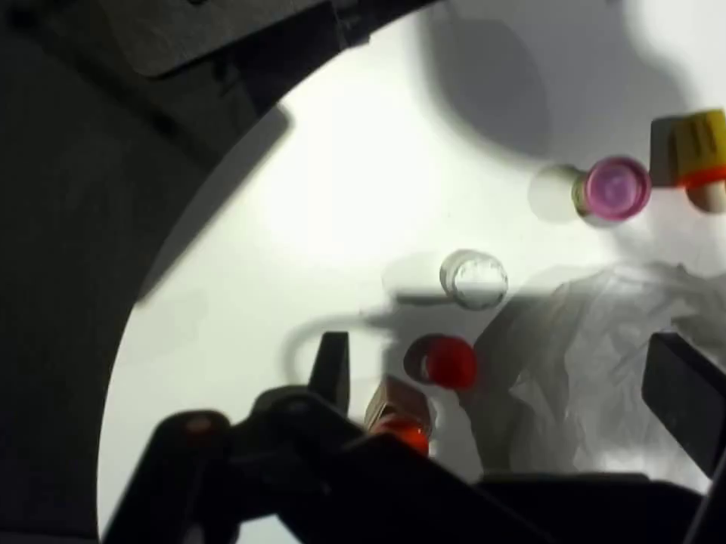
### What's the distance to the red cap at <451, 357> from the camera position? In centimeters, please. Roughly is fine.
approximately 46 centimeters

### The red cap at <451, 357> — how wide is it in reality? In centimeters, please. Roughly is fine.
approximately 4 centimeters

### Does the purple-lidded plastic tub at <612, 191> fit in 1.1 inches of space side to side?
nope

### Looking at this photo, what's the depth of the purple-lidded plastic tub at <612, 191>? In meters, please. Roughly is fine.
approximately 0.43 meters

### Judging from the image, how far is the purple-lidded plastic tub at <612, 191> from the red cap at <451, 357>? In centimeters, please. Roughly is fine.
approximately 18 centimeters

